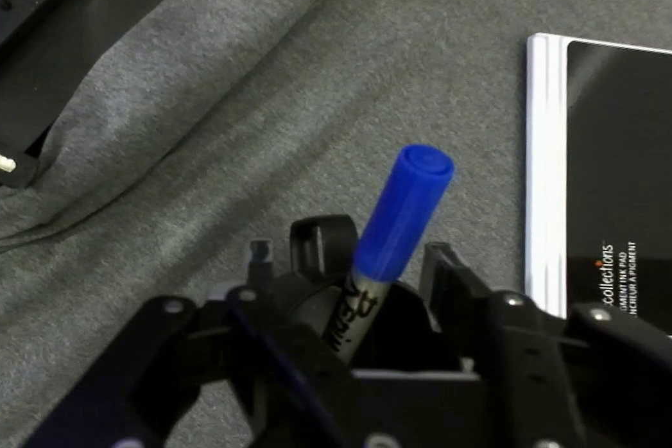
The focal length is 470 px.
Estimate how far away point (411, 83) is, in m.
0.307
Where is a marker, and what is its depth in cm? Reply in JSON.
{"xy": [421, 174], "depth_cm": 13.1}
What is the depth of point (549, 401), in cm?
8.0
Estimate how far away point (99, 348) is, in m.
0.267
